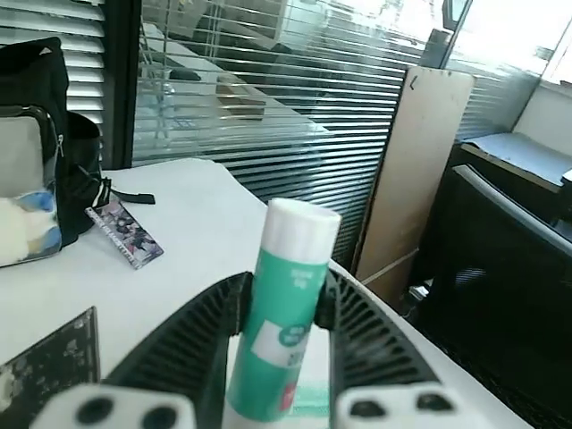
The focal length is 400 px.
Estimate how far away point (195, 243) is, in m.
0.580
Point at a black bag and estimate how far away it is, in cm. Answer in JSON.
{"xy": [45, 134], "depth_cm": 41.6}
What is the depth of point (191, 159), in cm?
80.4
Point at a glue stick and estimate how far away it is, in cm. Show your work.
Location: (289, 303)
Edges: (248, 310), (312, 324)
Apparent span = √((312 - 248)² + (324 - 310)²) = 66 px
Physical span ≈ 2.0 cm
Distance from the camera = focal length · physical span / apparent span = 400 · 2.0 / 66 = 12.1 cm
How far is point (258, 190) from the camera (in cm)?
100.7
